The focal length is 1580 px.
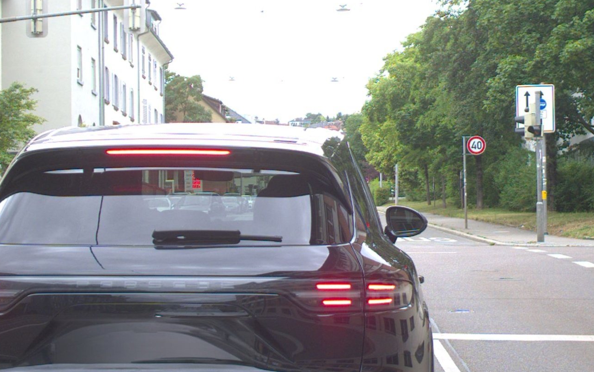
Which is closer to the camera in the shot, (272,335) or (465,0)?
(272,335)

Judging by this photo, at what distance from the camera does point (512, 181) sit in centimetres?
7244

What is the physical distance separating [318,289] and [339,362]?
0.26 metres

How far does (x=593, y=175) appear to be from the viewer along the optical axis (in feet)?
199

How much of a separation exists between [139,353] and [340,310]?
0.70 metres

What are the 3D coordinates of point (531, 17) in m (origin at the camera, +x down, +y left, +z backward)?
(-4.68, -6.58, -44.06)

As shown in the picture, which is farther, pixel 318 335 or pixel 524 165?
pixel 524 165

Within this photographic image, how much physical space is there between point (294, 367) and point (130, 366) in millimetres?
555

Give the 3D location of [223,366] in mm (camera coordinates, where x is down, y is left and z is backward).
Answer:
(605, 249, -5352)

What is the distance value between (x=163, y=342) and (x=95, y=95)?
66369 millimetres

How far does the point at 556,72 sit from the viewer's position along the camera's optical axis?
141ft

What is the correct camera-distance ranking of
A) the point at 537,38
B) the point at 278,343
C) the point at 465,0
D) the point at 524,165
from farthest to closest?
the point at 524,165 → the point at 465,0 → the point at 537,38 → the point at 278,343

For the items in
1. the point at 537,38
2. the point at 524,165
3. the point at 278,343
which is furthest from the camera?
the point at 524,165

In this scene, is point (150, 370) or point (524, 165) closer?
point (150, 370)

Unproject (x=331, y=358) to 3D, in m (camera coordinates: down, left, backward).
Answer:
(0.58, -0.12, -5.33)

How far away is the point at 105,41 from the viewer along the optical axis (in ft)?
244

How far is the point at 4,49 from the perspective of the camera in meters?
66.3

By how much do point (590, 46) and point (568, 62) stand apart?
1.98 m

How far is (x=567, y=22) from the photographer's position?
43410 mm

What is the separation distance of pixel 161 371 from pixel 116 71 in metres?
73.2

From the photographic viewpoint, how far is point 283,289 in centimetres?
538

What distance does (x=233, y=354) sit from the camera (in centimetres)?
536

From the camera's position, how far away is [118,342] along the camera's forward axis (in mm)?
5354
